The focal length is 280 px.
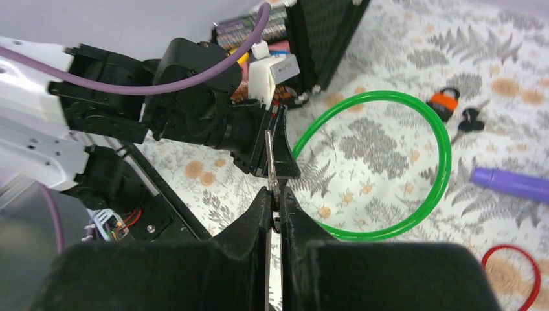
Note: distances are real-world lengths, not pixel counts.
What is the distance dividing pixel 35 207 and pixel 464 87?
0.893m

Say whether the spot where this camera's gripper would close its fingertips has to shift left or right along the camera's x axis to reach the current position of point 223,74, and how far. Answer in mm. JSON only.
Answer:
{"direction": "left", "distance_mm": 48}

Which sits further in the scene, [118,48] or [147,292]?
[118,48]

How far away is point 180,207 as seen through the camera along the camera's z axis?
51.4 cm

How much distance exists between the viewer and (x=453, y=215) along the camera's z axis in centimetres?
40.0

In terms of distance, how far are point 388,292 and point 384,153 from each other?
47.0cm

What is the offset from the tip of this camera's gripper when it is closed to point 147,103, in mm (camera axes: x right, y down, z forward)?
(-128, -73, 127)

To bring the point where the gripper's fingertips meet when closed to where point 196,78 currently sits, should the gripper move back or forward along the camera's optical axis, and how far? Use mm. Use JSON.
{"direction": "forward", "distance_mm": 89}

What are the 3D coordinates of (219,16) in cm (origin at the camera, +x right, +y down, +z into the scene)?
(-16.3, -40.4, 79.1)

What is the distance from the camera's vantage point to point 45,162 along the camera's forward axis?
1.202ft

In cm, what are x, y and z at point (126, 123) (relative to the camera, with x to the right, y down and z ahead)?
(-14.6, -3.4, 27.1)

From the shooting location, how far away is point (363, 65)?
568 mm

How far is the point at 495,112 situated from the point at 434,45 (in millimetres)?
183

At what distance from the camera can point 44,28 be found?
21.44 inches

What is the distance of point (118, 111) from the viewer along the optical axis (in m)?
0.263

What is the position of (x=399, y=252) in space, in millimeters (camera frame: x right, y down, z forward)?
(15, 11, 34)

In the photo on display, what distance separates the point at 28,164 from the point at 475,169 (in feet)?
1.998

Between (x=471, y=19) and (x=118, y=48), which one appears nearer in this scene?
(x=471, y=19)

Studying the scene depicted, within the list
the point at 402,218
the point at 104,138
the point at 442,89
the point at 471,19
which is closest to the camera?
the point at 402,218

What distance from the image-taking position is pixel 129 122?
27.2 centimetres

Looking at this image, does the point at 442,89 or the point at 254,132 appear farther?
the point at 442,89

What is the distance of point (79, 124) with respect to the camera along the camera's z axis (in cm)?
26.6

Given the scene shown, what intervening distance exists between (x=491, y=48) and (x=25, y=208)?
100.3cm

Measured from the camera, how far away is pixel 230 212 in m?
0.485

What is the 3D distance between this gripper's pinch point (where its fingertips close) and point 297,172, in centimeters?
27.1

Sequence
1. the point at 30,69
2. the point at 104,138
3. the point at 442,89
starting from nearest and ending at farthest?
1. the point at 30,69
2. the point at 442,89
3. the point at 104,138

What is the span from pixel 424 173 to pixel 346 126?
0.499 feet
